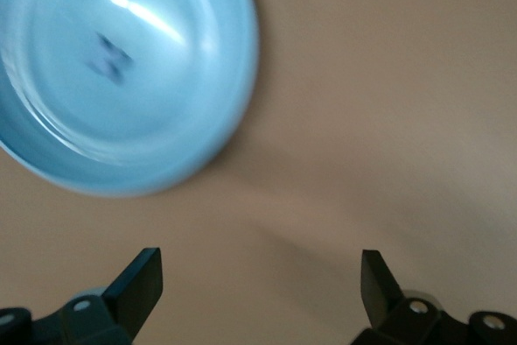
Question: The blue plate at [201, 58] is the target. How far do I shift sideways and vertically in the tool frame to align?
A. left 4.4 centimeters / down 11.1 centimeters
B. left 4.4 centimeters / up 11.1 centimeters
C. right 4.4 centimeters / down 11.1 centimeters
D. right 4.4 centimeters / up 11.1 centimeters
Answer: B. left 4.4 centimeters / up 11.1 centimeters

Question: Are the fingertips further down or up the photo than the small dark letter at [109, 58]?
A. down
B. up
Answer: A. down

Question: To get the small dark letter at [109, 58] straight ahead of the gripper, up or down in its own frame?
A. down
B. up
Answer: B. up

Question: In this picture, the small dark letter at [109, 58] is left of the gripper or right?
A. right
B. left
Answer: B. left

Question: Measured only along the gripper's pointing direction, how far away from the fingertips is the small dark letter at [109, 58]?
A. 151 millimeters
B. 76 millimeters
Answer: B. 76 millimeters

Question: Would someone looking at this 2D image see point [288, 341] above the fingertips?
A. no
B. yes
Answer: A. no

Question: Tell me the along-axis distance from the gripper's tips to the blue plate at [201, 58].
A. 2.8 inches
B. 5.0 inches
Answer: A. 2.8 inches

